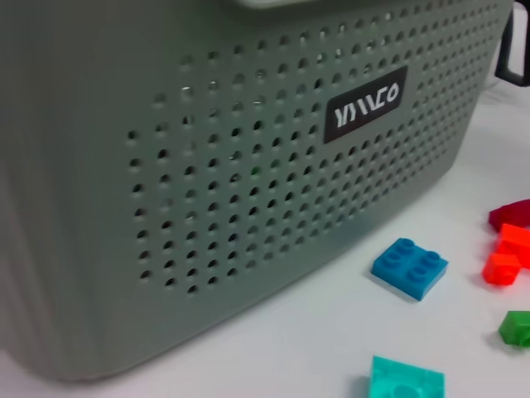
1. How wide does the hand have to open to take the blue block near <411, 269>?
approximately 1.2 inches
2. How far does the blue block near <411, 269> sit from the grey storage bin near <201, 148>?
approximately 6.2 inches
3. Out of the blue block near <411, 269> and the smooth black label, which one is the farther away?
the blue block
